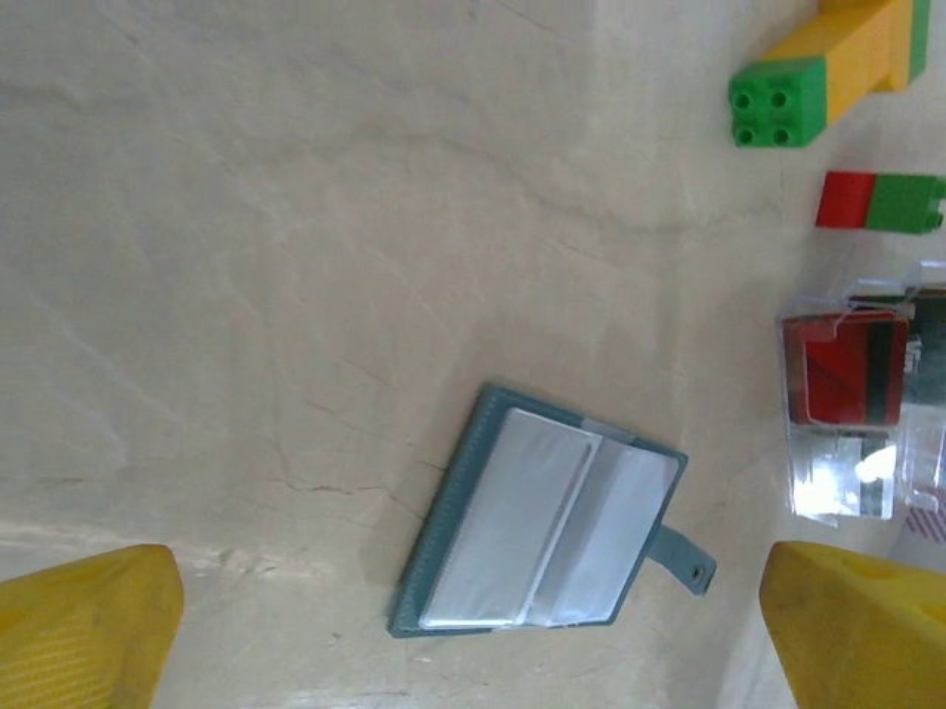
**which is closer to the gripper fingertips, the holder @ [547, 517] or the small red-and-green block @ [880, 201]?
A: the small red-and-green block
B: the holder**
B

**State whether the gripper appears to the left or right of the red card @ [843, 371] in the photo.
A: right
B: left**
B

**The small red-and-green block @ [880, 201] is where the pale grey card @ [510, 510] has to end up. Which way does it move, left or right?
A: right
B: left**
A

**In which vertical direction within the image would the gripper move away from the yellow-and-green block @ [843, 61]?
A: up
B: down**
B

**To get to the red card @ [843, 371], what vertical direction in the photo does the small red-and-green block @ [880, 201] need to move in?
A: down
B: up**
A

